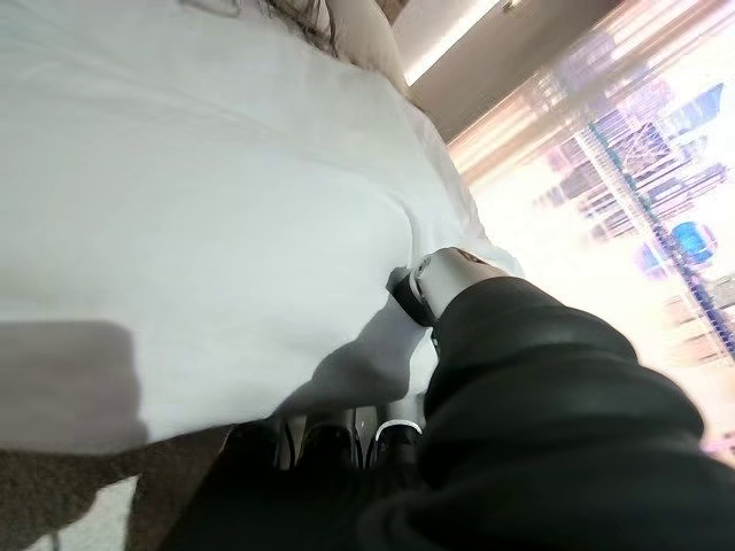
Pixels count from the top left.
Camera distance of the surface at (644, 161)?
roughly 184.6cm
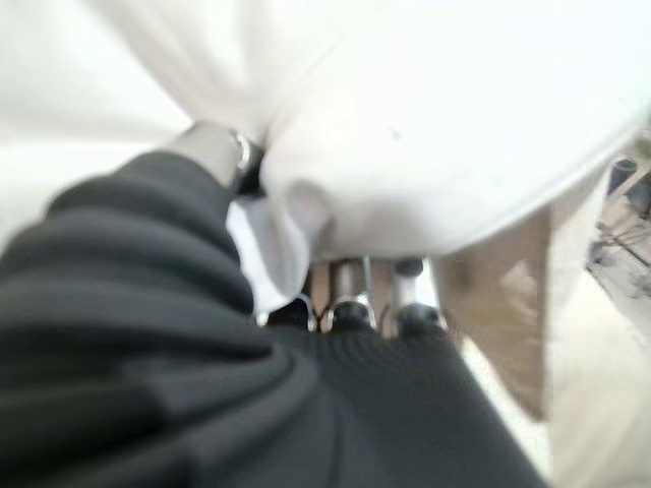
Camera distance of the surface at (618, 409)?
roughly 45.3cm
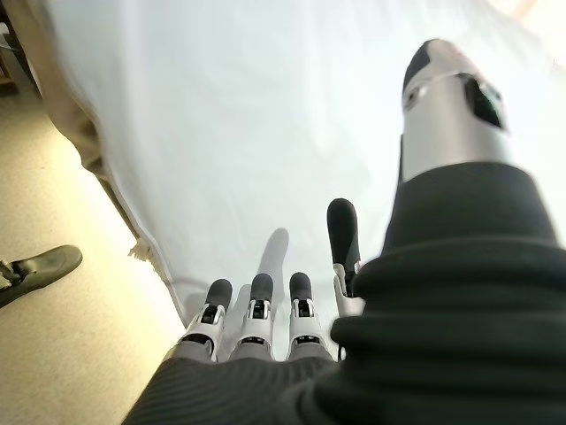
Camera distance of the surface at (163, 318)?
roughly 50.3cm
